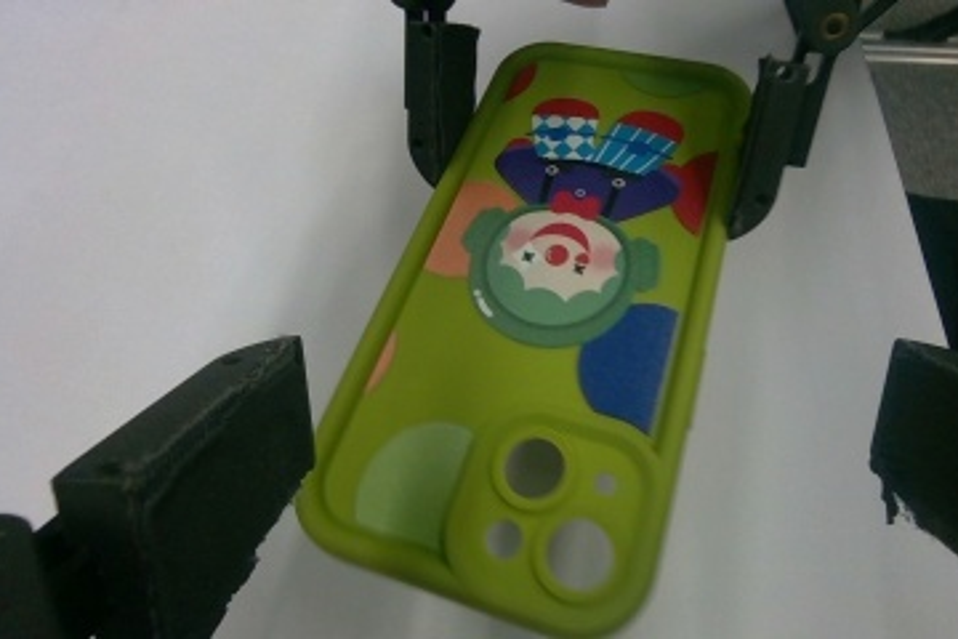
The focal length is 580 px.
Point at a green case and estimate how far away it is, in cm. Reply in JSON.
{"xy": [504, 429], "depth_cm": 11.8}
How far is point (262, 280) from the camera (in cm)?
22.4
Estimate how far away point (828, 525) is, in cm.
17.5
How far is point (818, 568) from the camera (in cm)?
16.9
